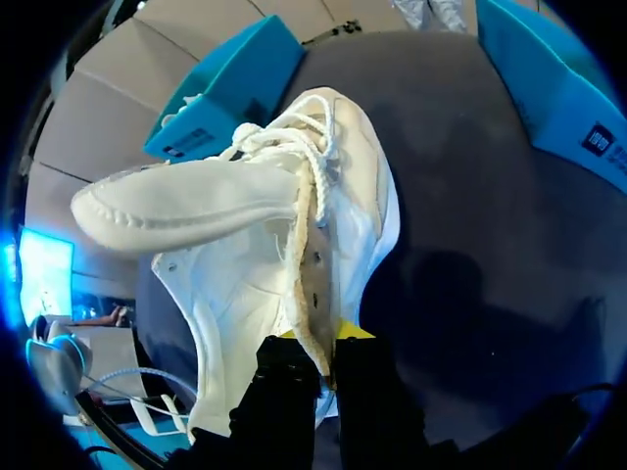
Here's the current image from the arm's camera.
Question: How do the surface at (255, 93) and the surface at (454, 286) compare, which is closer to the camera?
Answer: the surface at (454, 286)

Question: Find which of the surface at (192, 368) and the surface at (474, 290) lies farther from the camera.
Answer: the surface at (192, 368)

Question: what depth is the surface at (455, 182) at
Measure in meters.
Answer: 0.184 m

